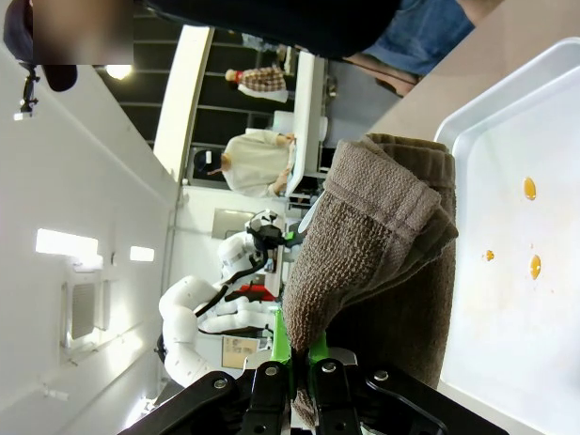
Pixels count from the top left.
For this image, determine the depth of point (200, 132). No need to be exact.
5.8 meters
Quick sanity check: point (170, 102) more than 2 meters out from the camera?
yes
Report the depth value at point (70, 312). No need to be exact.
2.4 meters
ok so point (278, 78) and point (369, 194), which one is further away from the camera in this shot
point (278, 78)
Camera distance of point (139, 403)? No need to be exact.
3.9 meters
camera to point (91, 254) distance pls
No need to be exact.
2.8 meters
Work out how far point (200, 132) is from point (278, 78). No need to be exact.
2.0 meters
